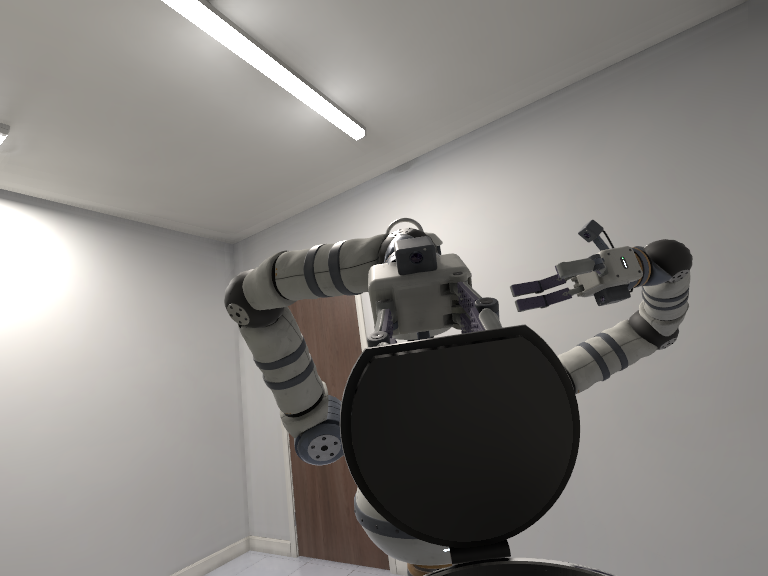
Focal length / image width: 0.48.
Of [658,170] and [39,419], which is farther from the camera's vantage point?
[39,419]

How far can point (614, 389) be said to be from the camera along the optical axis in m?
1.828

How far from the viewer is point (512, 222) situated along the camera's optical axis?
86.00 inches

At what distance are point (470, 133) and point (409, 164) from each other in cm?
44.4

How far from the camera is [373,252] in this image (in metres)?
0.434

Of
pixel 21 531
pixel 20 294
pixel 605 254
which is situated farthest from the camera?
pixel 20 294

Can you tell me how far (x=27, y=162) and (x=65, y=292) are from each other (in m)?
0.786

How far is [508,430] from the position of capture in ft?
0.598

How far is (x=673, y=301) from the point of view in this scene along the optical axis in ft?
2.146

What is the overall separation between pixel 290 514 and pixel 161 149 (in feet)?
8.470

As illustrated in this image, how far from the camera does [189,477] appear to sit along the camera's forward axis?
9.074 ft

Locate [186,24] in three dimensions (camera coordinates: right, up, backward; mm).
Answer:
(-750, 1000, -1458)

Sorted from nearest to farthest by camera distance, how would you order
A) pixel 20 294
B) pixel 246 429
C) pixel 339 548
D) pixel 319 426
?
pixel 319 426
pixel 20 294
pixel 339 548
pixel 246 429

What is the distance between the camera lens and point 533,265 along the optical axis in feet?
6.873

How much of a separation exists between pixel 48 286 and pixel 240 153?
4.724ft

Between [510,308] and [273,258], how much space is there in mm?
1840

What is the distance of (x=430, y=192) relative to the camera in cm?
249.8

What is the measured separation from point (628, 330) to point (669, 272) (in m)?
0.254

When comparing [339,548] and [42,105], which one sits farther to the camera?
[339,548]

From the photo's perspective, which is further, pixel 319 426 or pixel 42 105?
pixel 42 105

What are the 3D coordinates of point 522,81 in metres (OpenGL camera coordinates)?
(0.728, 1.086, -2.021)

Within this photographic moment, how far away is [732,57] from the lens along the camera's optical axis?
172.8 cm

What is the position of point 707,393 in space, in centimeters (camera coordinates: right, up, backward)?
(138.4, -45.1, -164.4)
